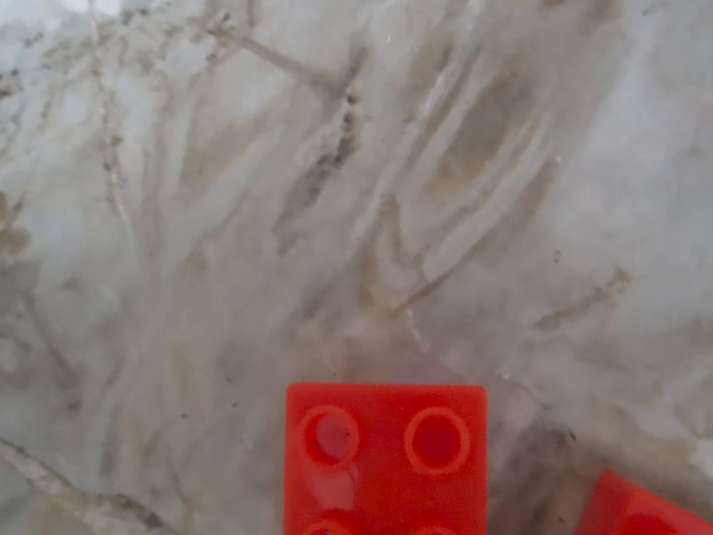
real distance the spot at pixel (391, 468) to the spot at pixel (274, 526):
1.5 inches
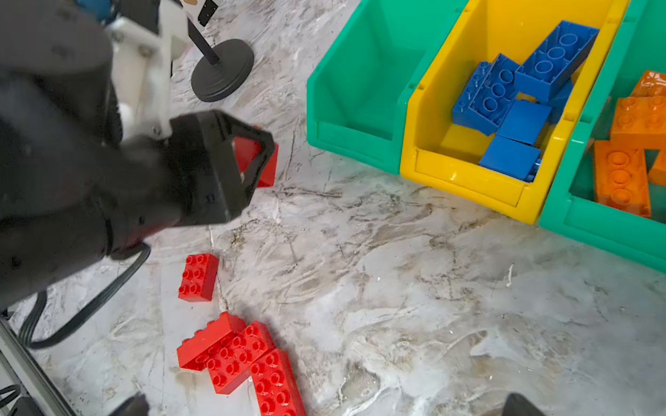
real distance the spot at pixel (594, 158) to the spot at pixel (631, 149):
0.9 inches
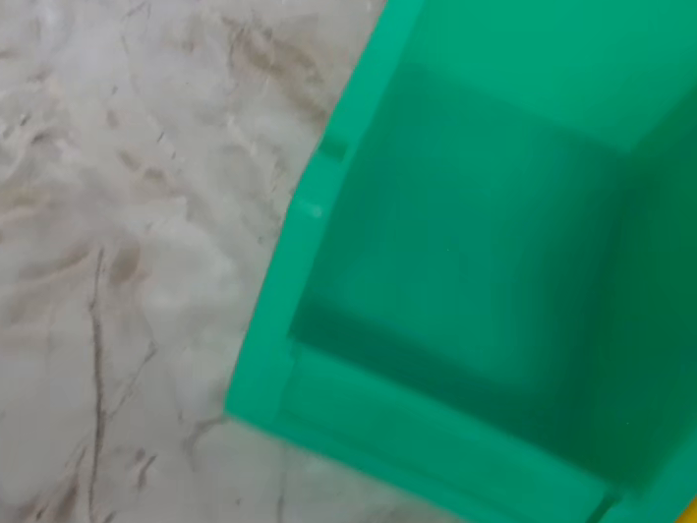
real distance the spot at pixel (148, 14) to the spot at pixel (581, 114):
7.1 inches
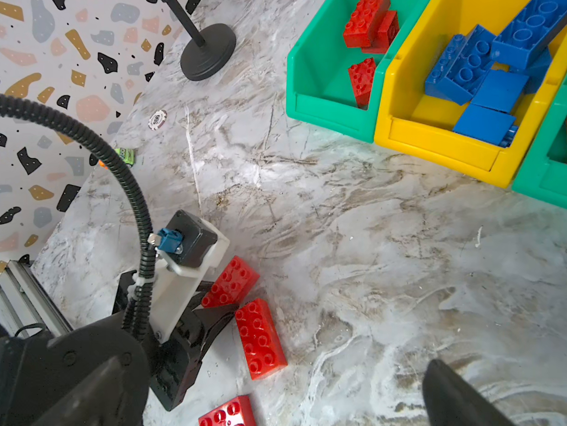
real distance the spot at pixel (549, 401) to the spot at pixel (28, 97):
30.4 inches
